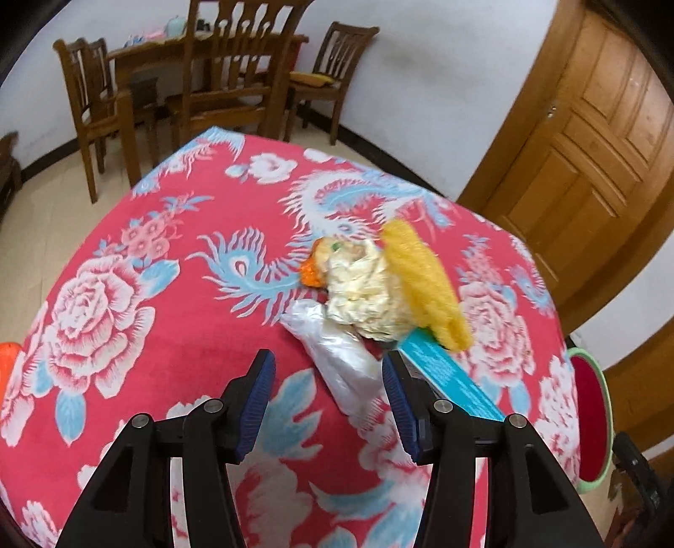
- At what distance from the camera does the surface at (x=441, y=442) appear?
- Approximately 0.061 metres.
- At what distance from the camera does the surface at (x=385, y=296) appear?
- Approximately 0.136 metres.
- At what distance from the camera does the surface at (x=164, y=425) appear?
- Approximately 0.065 metres.
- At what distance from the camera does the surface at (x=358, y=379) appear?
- Approximately 0.135 metres.
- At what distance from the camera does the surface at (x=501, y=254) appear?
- Approximately 0.310 metres.
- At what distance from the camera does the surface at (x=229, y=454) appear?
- Approximately 0.061 metres.
